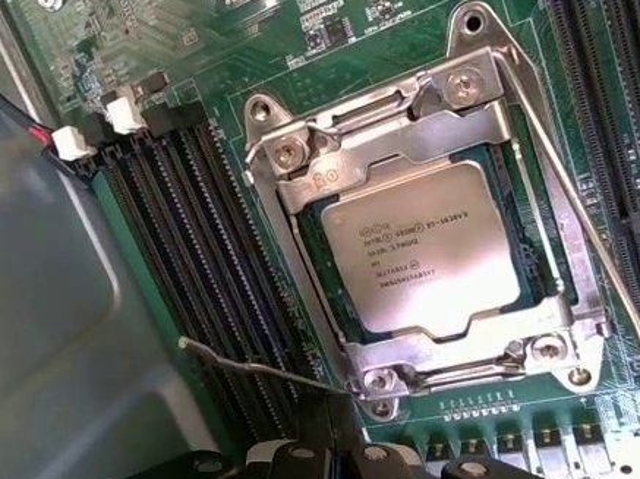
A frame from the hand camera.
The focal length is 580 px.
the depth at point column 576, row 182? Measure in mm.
141
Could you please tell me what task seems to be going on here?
Someone or a robot appears to be installing or removing a part on a computer motherboard.
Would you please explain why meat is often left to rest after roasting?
Resting helps the meat keep its juices when it is cut.
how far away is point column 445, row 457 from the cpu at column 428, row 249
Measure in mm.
67
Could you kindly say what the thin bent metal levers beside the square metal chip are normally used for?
Locking the processor in place
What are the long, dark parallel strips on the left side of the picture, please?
Memory (RAM) slots
